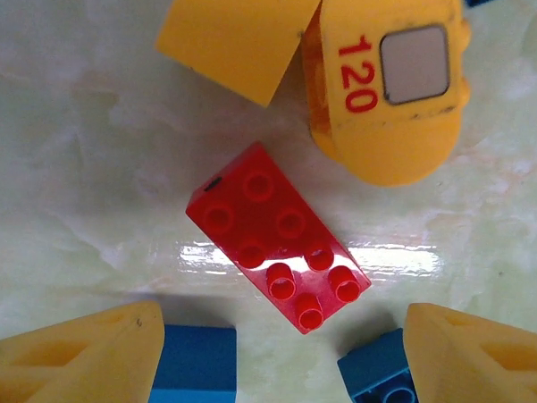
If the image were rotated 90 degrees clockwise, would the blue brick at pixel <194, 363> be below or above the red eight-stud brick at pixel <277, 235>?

Above.

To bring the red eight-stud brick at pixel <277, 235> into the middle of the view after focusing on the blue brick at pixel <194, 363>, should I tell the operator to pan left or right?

Right.

